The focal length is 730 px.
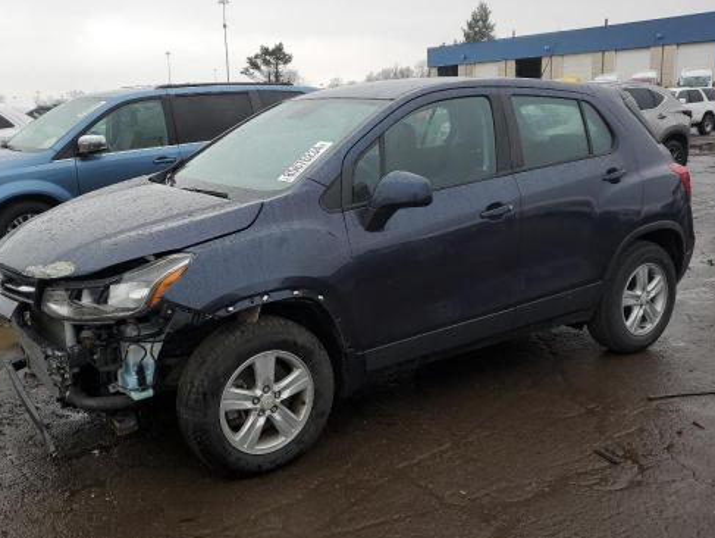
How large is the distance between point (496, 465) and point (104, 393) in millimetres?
1892

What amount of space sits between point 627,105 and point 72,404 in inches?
156

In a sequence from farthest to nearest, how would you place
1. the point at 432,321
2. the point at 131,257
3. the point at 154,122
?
the point at 154,122, the point at 432,321, the point at 131,257

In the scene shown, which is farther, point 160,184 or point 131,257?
point 160,184

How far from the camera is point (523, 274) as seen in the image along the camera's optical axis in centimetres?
420

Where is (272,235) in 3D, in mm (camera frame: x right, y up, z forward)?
(-392, 152, 3335)

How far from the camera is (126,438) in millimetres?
3840

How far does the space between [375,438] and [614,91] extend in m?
2.98

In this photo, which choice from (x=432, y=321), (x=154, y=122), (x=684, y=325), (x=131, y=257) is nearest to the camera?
(x=131, y=257)

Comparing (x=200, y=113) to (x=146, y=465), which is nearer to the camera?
(x=146, y=465)

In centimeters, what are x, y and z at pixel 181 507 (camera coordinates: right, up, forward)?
(-78, -106, 320)

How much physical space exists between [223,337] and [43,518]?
1115mm

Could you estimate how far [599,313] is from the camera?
15.6 feet

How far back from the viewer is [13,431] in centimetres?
395

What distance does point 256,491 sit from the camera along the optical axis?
332 cm

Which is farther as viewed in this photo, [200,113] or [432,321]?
[200,113]

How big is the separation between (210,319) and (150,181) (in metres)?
1.63

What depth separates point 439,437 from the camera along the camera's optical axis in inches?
152

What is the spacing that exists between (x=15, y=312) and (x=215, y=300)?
1.19 meters

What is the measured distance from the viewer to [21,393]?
344 cm

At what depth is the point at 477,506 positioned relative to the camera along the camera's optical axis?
323cm

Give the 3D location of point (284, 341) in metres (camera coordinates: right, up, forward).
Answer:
(-0.34, -0.33, 3.32)

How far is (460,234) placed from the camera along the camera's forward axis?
3885mm
